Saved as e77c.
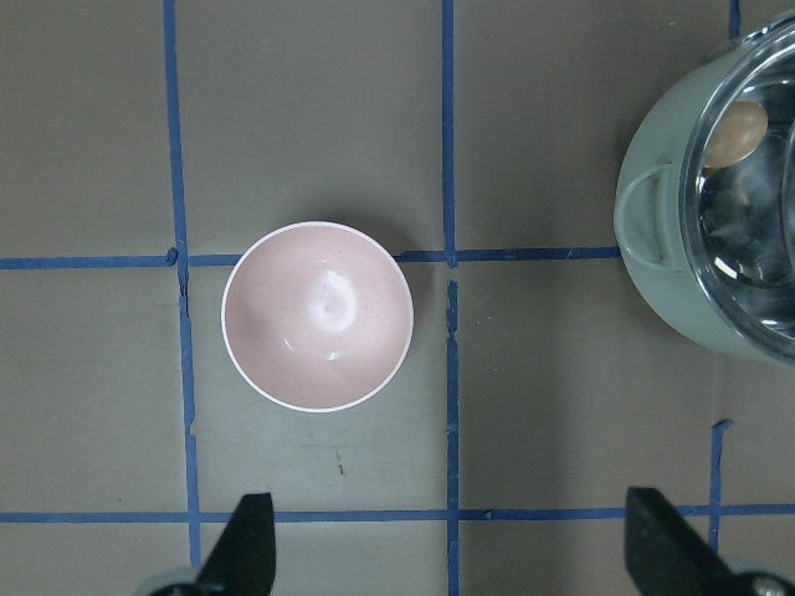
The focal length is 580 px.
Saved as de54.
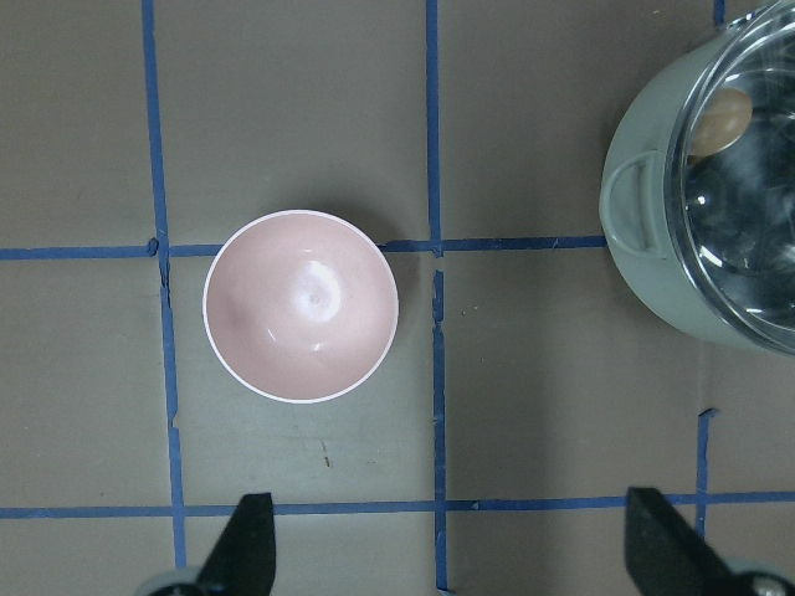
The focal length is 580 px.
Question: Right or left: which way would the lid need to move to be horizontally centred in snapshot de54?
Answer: left

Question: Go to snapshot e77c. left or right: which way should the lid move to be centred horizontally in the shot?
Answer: left

